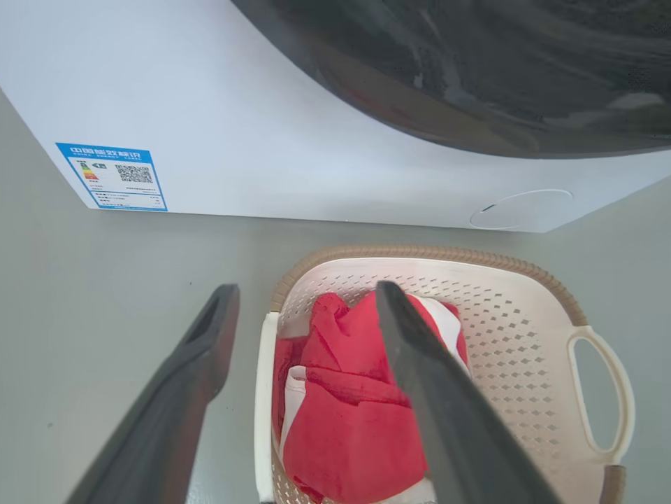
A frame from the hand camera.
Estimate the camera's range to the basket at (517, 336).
0.354m.
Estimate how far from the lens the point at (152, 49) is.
0.169m.
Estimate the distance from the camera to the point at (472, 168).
0.314m.
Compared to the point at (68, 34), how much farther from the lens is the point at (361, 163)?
0.136m.
